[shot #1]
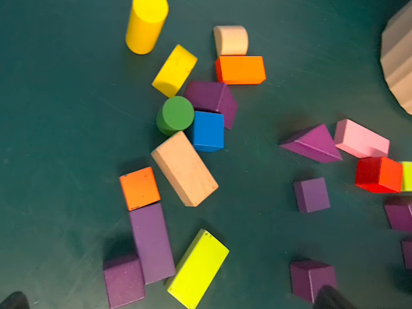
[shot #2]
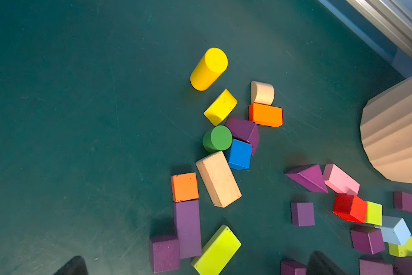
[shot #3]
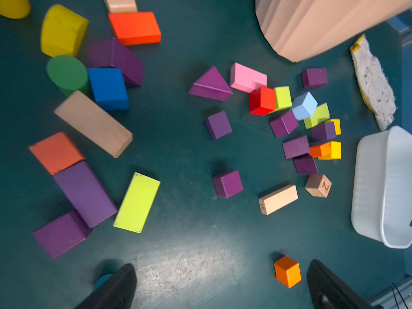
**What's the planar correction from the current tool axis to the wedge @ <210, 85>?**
left by 1.3cm; up by 7.6cm

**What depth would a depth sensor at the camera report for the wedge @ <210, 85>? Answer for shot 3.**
22.3cm

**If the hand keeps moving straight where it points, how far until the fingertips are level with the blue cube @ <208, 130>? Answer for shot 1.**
17.2cm

